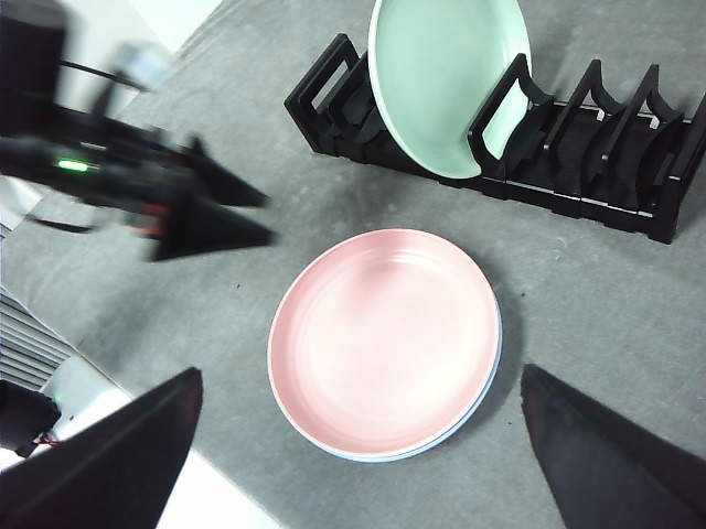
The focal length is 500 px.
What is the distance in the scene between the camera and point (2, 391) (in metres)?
0.498

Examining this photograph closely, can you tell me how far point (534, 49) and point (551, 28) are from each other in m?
0.036

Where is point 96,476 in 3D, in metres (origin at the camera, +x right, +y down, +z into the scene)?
(-0.043, 0.035, 0.081)

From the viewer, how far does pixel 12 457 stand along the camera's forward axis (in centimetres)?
53.5

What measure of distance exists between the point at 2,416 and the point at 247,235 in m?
0.342

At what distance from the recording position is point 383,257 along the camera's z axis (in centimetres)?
47.0

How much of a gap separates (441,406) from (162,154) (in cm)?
27.7

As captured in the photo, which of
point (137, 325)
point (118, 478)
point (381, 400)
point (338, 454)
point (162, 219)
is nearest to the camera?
point (118, 478)

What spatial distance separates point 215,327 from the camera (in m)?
0.528

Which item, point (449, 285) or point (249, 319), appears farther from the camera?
point (249, 319)

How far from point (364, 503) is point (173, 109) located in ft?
2.244

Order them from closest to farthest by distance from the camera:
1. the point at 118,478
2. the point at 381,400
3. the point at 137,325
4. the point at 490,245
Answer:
1. the point at 118,478
2. the point at 381,400
3. the point at 490,245
4. the point at 137,325

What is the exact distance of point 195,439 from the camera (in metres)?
0.465

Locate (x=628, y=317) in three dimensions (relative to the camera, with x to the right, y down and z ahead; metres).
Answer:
(0.201, 0.042, 0.378)

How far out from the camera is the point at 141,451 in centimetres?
9.4

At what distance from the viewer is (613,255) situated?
408 millimetres

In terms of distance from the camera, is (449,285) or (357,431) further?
(449,285)

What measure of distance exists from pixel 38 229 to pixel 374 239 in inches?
23.46

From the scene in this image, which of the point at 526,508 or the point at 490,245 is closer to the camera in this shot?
the point at 526,508

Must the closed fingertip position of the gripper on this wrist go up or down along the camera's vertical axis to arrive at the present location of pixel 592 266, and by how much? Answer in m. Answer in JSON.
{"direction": "up", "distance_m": 0.027}

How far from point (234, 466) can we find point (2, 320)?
1415 mm

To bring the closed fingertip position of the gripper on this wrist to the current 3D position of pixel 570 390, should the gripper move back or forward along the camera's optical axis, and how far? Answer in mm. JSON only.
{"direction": "back", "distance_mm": 18}

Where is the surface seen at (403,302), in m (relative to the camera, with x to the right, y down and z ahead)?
(0.037, 0.036, 0.446)

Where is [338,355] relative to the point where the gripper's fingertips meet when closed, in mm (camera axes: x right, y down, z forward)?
(-22, 53, 320)

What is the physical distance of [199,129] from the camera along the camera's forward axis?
0.751 m

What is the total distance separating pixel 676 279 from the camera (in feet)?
1.245

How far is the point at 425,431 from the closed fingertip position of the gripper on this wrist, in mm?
271
